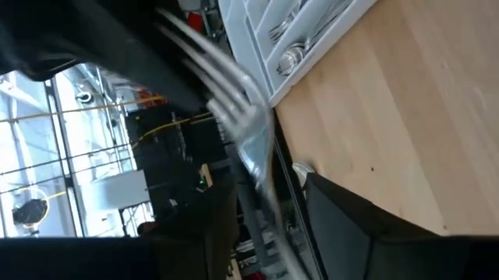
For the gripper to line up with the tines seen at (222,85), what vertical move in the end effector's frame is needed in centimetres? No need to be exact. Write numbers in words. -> four centimetres up
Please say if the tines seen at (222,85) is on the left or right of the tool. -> left
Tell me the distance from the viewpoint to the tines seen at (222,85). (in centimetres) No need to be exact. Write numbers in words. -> ten centimetres
